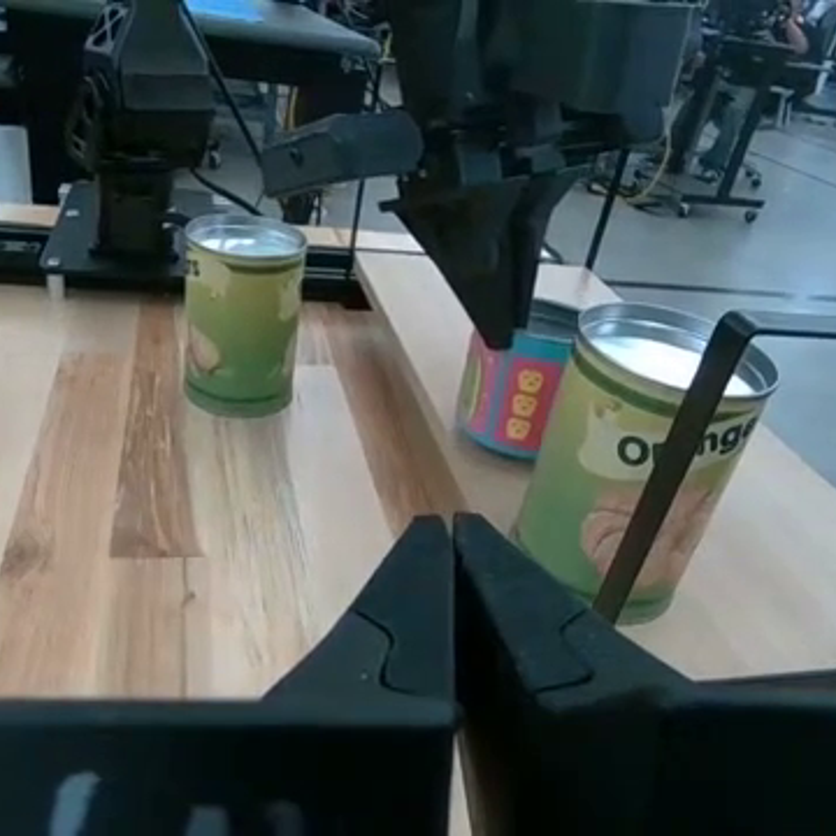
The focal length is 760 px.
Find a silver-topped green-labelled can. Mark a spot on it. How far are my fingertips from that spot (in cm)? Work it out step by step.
Where the fingertips would meet: at (436, 552), depth ≈ 10.9 cm
Silver-topped green-labelled can: at (244, 282), depth ≈ 40.2 cm
Ahead = object depth − fingertip depth = 40.2 − 10.9 = 29.3 cm
Right of the fingertips ≈ -7.3 cm
Down from the fingertips ≈ -9.4 cm
Distance = √(ahead² + right² + down²) = √(29.3² + (-7.3)² + (-9.4)²) = 31.6 cm
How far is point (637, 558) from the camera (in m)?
0.215
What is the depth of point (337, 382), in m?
0.500
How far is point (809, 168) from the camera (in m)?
5.121
